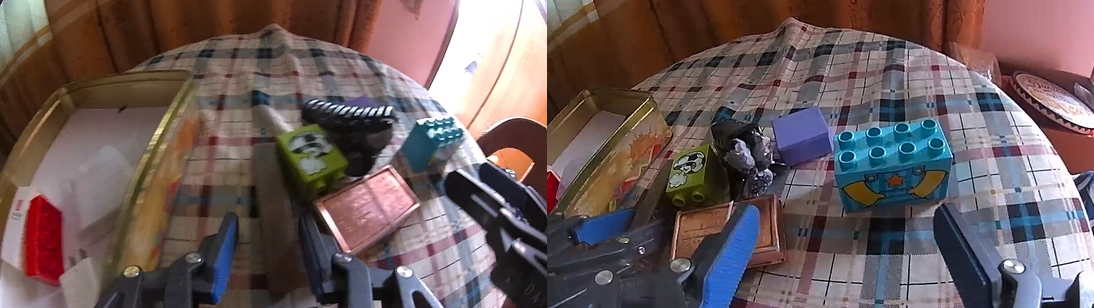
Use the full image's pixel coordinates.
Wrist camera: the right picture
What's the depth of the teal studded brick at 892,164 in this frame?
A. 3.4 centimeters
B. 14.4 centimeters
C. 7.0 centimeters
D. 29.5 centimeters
B
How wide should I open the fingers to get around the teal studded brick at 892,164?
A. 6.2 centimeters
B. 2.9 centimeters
A
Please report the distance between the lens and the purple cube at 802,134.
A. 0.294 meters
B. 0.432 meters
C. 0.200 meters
C
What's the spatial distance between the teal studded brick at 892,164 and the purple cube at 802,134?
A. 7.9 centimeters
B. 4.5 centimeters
A
